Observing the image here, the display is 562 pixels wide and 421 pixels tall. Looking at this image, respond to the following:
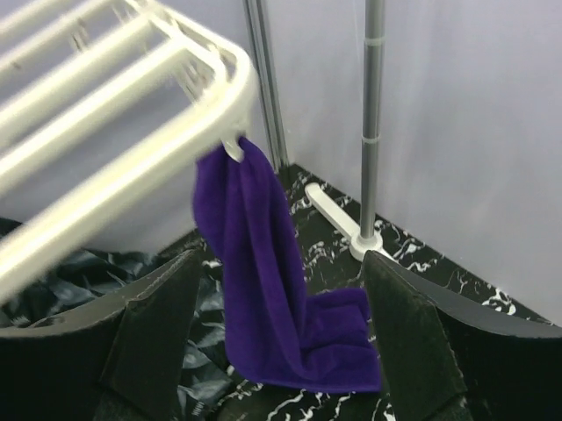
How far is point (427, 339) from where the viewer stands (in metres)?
0.08

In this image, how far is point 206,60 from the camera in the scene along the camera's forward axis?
179 mm

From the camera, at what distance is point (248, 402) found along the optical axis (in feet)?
1.58

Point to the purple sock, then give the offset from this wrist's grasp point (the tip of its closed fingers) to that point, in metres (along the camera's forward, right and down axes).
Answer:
(263,289), offset (0.171, -0.017, 0.051)

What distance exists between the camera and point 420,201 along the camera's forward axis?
58.0 cm

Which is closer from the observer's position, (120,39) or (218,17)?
(120,39)

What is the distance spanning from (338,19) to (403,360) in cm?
51.9

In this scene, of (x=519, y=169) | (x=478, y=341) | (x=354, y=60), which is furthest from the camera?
(x=354, y=60)

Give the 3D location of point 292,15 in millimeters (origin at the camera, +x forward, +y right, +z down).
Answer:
(561, 14, -328)

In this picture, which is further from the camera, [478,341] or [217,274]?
[217,274]

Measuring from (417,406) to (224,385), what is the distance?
1.505ft

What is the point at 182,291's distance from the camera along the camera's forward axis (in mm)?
123

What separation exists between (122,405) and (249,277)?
0.24 meters

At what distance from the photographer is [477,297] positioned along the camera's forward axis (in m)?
0.55

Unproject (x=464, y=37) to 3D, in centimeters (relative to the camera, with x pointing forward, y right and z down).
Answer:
(38.0, 20.1, -19.8)

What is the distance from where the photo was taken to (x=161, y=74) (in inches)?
7.98

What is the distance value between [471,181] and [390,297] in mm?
439

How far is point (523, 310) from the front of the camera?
0.53 m
